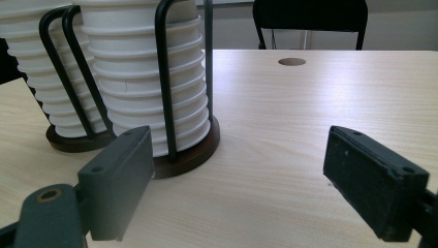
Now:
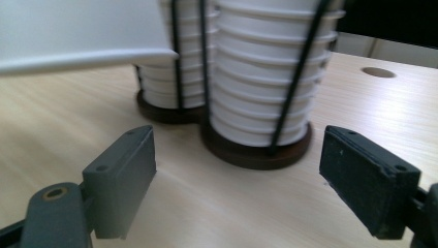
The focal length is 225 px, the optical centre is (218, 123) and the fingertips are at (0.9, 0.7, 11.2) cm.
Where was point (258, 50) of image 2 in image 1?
[125, 67]
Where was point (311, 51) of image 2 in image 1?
[170, 60]
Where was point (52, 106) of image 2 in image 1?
out of view
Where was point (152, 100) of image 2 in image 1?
[64, 132]
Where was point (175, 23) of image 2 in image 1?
[56, 53]
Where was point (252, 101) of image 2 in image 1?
[138, 115]
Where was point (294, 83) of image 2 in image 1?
[166, 91]
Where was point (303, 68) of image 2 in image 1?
[169, 77]
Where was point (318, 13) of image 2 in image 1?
[158, 27]
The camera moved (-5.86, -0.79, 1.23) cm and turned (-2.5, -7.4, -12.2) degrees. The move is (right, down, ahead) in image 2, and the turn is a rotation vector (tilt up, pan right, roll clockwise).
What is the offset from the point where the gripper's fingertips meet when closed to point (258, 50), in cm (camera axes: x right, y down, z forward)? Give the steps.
In image 1: (125, 67)
Lens distortion: small
Without the rotation = (125, 67) rotated by (2.5, 7.4, 12.2) degrees = (171, 44)
Shift in x = 171 - 258 = -87 px
Pixels from centre = 171 - 218 = -47 px
Depth = (focal length * move right - pixels from centre * move ahead) / shift = (225 * (-5.86) - (-47) * 1.23) / (-87) = (-1318.5 - (-57.81)) / (-87) = -1260.69 / (-87) = 14.5 cm
Right of the camera = (x - centre x) * depth / focal length = (258 - 218) * 14.5 / 225 = 2.6 cm
Down from the camera = (y - centre y) * depth / focal length = (50 - 123) * 14.5 / 225 = -4.7 cm
Offset = (right, down, depth) - fingertips = (2.6, -4.7, 14.5) - (0.9, 0.7, 11.2) = (1.7, -5.4, 3.3) cm
Between the fingers? no
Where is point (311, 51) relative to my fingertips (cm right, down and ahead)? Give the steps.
In image 1: (170, 60)
Lens distortion: small
Without the rotation = (170, 60) rotated by (2.5, 7.4, 12.2) degrees = (214, 45)
Shift in x = 214 - 311 = -97 px
Pixels from centre = 214 - 218 = -4 px
Depth = (focal length * move right - pixels from centre * move ahead) / shift = (225 * (-5.86) - (-4) * 1.23) / (-97) = (-1318.5 - (-4.92)) / (-97) = -1313.58 / (-97) = 13.5 cm
Right of the camera = (x - centre x) * depth / focal length = (311 - 218) * 13.5 / 225 = 5.6 cm
Down from the camera = (y - centre y) * depth / focal length = (51 - 123) * 13.5 / 225 = -4.3 cm
Offset = (right, down, depth) - fingertips = (5.6, -4.3, 13.5) - (0.9, 0.7, 11.2) = (4.7, -5.0, 2.3) cm
Between the fingers? no
